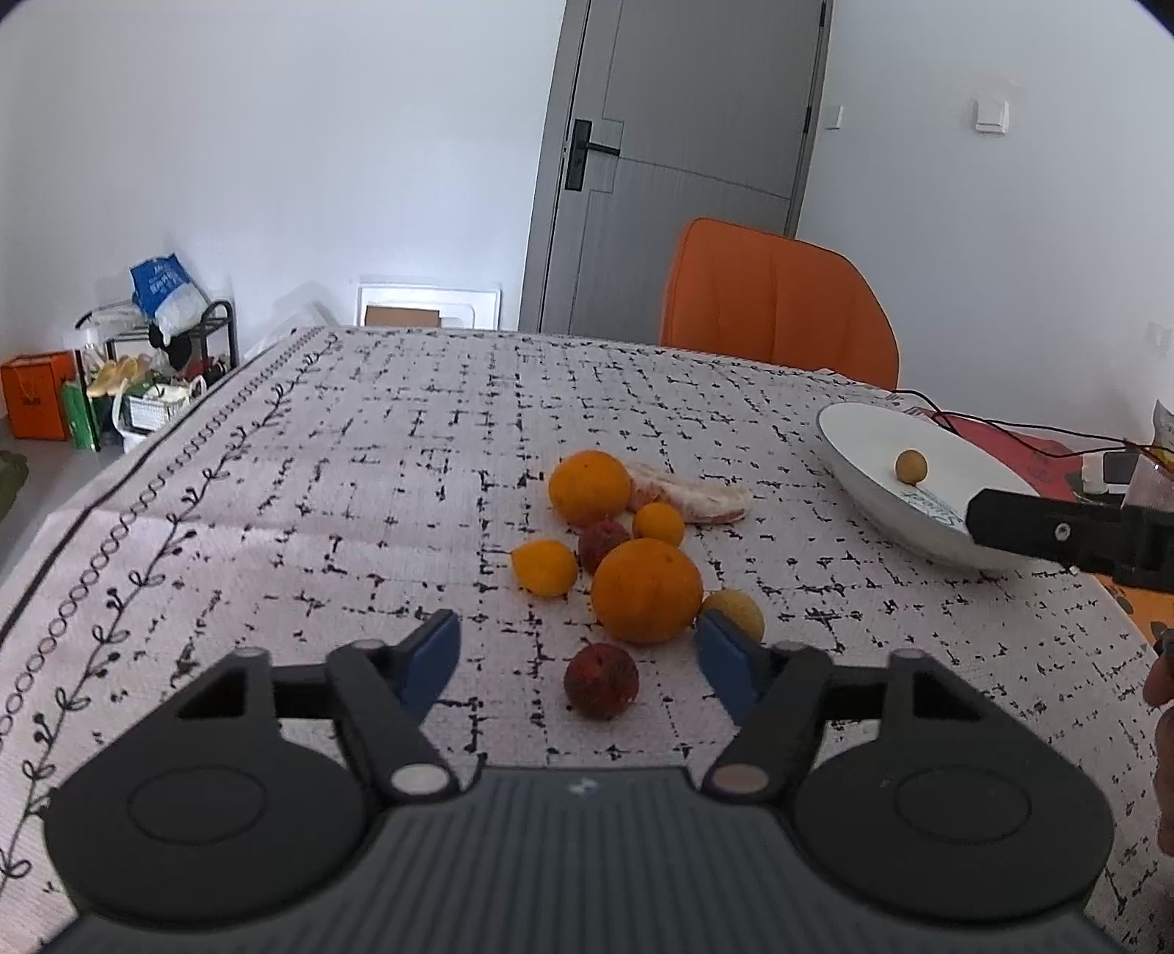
**Question:** Against the white plate seen at x=866, y=439, is the small yellow-brown fruit seen at x=544, y=568 nearer to or farther from the camera? Reply closer or farther.
**Answer:** Closer.

**Question:** the move from the larger orange seen at x=646, y=591 to the small yellow-brown fruit seen at x=544, y=568 in camera left/right, up/down, forward/back?
**Answer:** Left: 38 millimeters, up: 5 millimeters, forward: 23 millimeters.

**Question:** is a 38 millimeters opening between the fingers wide enough for the small yellow-brown fruit seen at x=544, y=568? (Y/N)
**Answer:** Y.

**Question:** Relative to the small yellow-brown fruit seen at x=544, y=568, is the white plate seen at x=866, y=439 on the left or the right in the image?
**Answer:** Right.

**Question:** Determine if the white plate seen at x=866, y=439 sits right or left of the red fruit seen at x=601, y=680 in the picture.
**Answer:** Right.

**Question:** Does moving the white plate seen at x=866, y=439 to where the red fruit seen at x=601, y=680 is mean moving it farther from the camera or closer to the camera?
**Answer:** Closer.

**Question:** Toward the white plate seen at x=866, y=439 in the image: is the red fruit seen at x=601, y=680 moved up or down?
**Answer:** Up.

